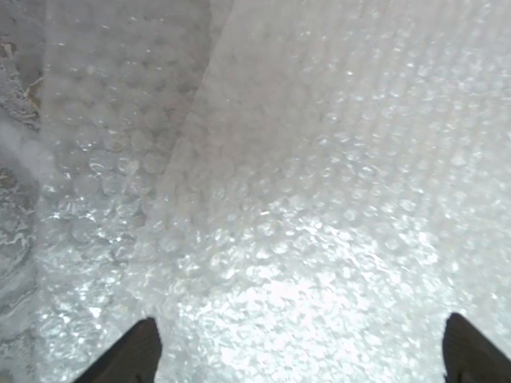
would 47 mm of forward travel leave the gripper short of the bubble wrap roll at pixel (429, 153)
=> Yes.
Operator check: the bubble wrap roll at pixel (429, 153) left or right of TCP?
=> Going by the photo, right.
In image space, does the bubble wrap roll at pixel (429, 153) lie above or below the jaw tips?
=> The bubble wrap roll at pixel (429, 153) appears above the jaw tips in the shot.
